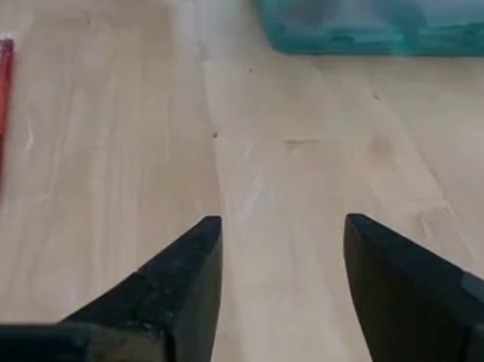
<question>If the image were rotated by four quarter turns, would the teal basket at (392, 20) sit on the left or right?</question>
<answer>Right.</answer>
<question>Of left or right, which half of the picture contains the part of the teal basket at (392, 20)?</question>
<answer>Right.</answer>
